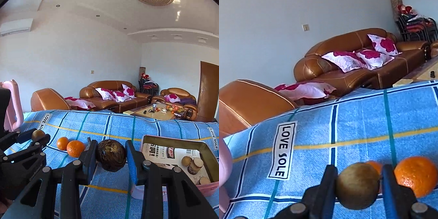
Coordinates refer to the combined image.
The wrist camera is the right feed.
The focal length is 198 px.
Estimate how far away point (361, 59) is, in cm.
227.8
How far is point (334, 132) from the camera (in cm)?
27.2
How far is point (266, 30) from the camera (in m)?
1.961
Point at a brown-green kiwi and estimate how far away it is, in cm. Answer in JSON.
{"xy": [357, 186], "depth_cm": 10.0}
